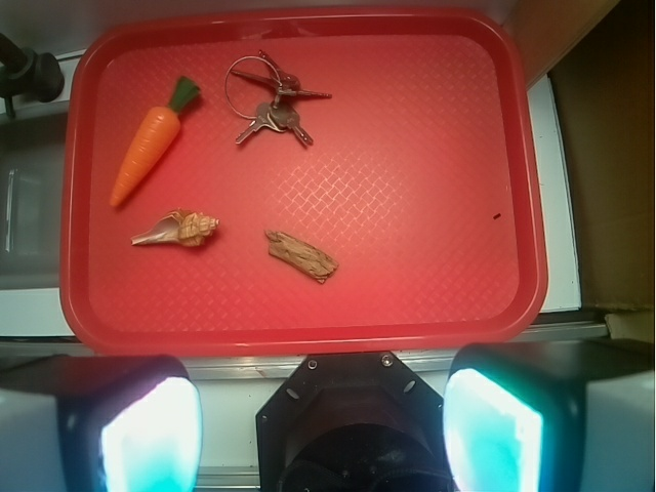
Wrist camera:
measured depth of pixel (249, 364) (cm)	29
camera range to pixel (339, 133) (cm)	30
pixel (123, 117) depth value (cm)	30
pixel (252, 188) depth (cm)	30
